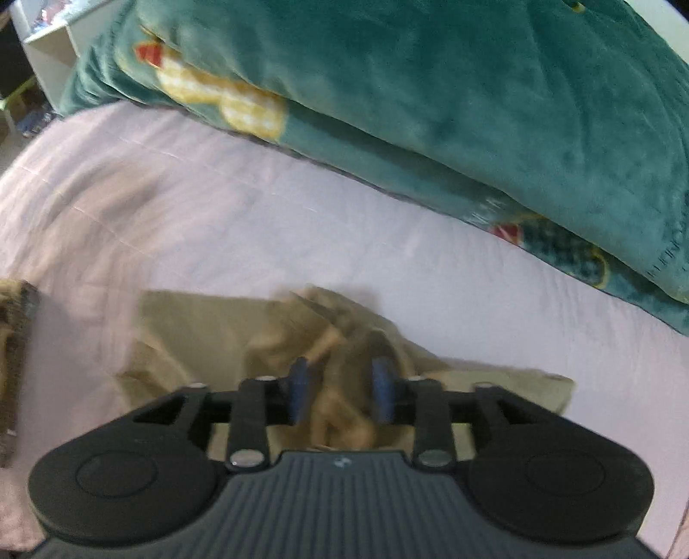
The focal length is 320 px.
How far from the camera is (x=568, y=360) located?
331 millimetres

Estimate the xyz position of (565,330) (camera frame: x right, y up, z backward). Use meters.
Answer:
(0.294, -0.052, -0.346)

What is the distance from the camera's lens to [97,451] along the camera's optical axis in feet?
0.149

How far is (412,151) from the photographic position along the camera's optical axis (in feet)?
0.805

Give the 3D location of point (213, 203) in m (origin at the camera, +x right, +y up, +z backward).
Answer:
(-0.148, 0.100, -0.336)

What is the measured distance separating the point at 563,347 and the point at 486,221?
0.689 feet

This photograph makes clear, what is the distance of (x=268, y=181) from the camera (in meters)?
0.349

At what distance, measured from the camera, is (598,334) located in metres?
0.345

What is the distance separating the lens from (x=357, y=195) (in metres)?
0.367

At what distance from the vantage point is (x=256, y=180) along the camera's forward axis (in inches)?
13.67

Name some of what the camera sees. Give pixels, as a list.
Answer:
- bedsheet [259, 215]
- teal plush blanket [431, 86]
- bunched tan garment [207, 336]
- white shelf [52, 43]

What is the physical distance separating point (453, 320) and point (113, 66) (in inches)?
19.66

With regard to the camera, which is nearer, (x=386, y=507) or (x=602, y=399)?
(x=386, y=507)

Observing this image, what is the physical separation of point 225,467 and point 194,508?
1.4 cm

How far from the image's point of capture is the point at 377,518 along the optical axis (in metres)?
0.041

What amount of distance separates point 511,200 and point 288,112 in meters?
0.214

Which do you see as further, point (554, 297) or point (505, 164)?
point (554, 297)

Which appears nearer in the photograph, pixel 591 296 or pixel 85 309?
pixel 85 309
